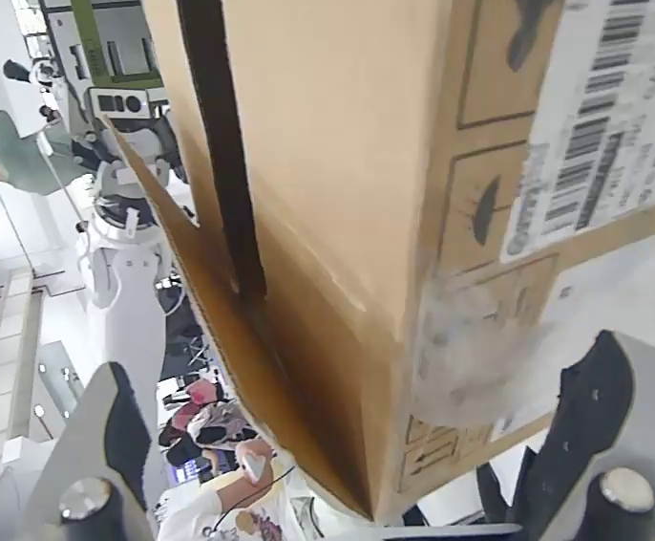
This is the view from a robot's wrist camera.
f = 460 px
Q1. Would you say the point at x=147, y=272 sits under 100cm away from the camera? Return a boolean.
A1. true

Q2. distance from the point at x=100, y=65 to the point at x=126, y=102? (in cm)
A2. about 142.3cm

Q3. Which of the two, the point at x=126, y=102 or the point at x=204, y=540, is further from the camera?
A3. the point at x=204, y=540

